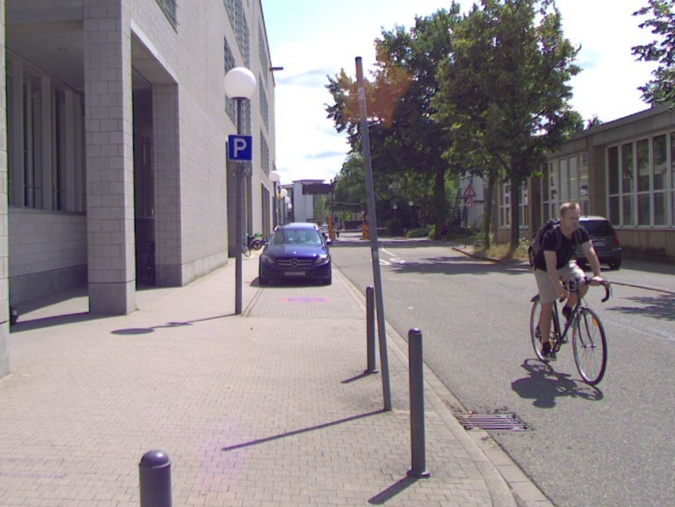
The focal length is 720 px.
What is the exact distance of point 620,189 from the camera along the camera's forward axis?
1176 inches

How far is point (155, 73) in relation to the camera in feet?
51.3

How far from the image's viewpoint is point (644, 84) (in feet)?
56.8

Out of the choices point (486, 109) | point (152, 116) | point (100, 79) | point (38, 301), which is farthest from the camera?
point (486, 109)

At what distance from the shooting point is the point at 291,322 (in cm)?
1087

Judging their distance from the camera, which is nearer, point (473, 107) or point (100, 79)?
point (100, 79)

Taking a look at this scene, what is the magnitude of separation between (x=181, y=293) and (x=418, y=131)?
41.9 meters

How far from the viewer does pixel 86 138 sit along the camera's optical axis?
37.2ft

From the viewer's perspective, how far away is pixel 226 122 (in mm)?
28588

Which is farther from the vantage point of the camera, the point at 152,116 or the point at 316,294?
the point at 152,116

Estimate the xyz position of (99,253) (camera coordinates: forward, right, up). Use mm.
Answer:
(11443, -3915, -10)

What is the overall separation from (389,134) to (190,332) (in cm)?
6123

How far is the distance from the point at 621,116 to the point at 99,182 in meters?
21.4

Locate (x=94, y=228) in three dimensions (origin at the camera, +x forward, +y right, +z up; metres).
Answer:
(11.42, -3.98, 0.39)

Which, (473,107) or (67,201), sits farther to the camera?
(473,107)

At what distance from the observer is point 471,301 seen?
13863 millimetres

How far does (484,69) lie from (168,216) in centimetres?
1574

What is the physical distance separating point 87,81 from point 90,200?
1887 millimetres

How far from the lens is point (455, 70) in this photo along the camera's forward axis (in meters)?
28.1

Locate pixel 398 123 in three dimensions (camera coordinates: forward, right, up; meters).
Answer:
(61.66, 4.97, 10.58)

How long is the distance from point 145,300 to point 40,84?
5.53 m

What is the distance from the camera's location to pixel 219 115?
26.1 m

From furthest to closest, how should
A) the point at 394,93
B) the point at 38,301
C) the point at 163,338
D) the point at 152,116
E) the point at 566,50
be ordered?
the point at 394,93 > the point at 566,50 > the point at 152,116 > the point at 38,301 > the point at 163,338
